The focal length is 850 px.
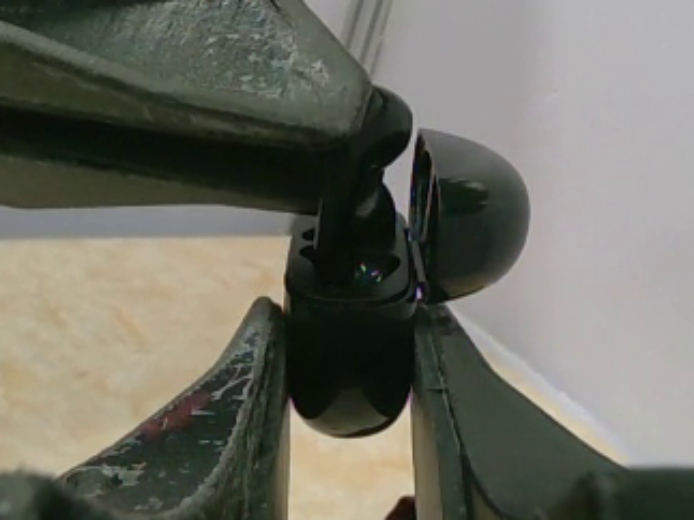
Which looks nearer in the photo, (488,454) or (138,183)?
(488,454)

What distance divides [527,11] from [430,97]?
150 mm

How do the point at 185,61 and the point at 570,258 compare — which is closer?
the point at 185,61

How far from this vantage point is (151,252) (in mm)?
817

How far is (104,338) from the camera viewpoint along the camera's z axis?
25.94 inches

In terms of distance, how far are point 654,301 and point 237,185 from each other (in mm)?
637

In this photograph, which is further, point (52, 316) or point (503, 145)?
point (503, 145)

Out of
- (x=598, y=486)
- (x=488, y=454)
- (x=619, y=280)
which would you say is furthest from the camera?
(x=619, y=280)

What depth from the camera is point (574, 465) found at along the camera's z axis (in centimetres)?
7.9

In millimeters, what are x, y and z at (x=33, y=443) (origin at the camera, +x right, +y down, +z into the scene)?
(-190, 111, 528)

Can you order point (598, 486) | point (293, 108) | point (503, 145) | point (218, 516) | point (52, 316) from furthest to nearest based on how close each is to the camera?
point (503, 145), point (52, 316), point (293, 108), point (218, 516), point (598, 486)

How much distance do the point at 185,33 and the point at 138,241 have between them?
2.391ft

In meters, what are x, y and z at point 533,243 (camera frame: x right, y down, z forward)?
(0.181, -0.016, 0.805)

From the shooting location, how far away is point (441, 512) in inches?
3.34

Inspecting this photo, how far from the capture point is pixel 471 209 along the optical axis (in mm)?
127

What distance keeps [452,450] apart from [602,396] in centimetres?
70.9

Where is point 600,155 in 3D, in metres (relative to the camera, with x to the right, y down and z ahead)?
(0.228, -0.094, 0.741)

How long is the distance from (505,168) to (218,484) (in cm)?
7.7

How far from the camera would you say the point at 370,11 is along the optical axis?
93.2cm

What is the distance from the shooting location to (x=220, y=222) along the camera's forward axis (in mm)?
960

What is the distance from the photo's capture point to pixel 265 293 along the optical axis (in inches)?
31.88

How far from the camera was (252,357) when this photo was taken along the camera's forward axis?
117 millimetres

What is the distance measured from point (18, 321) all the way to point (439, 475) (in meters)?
0.612
